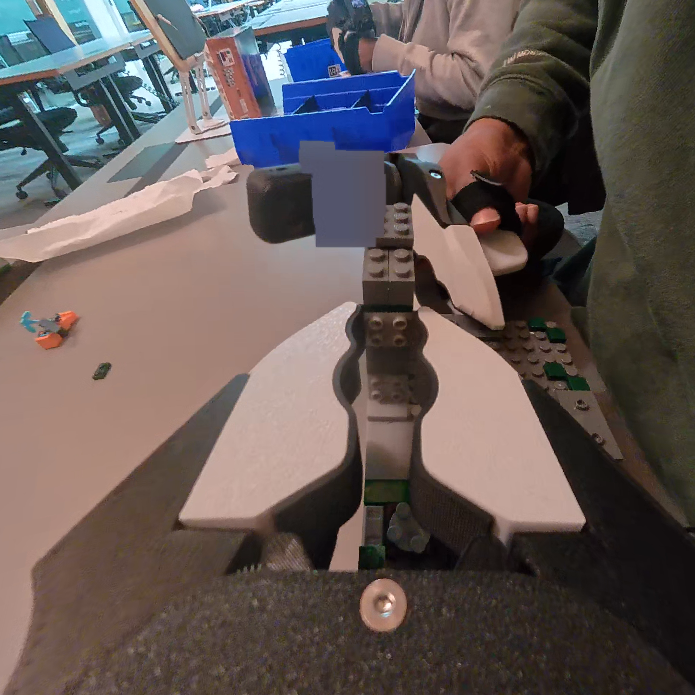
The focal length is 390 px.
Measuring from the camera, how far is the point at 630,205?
17.3 cm

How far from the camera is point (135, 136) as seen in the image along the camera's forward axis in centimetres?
376.9

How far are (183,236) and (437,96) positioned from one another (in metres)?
0.671

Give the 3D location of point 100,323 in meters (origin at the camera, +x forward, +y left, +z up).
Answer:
(0.412, 0.237, 0.026)

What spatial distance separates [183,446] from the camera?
0.261ft

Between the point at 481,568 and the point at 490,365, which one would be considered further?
the point at 490,365

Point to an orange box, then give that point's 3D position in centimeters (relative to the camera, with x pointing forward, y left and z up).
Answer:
(234, 78), at (91.7, 25.0, 63.1)

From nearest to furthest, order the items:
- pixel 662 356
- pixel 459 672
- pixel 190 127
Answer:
pixel 459 672 < pixel 662 356 < pixel 190 127

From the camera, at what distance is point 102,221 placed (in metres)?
0.516

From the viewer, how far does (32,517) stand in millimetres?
266

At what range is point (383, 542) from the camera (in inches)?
4.88

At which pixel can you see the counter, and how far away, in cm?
[154, 327], 38.8 cm

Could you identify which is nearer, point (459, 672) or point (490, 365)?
point (459, 672)

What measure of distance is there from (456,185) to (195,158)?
86.2cm

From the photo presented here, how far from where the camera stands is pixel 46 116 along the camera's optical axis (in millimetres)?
3029

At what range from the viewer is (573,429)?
76 millimetres

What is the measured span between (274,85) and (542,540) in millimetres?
1661

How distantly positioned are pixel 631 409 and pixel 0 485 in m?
0.400

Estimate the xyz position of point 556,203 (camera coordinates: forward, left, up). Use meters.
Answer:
(0.376, -0.223, 0.153)
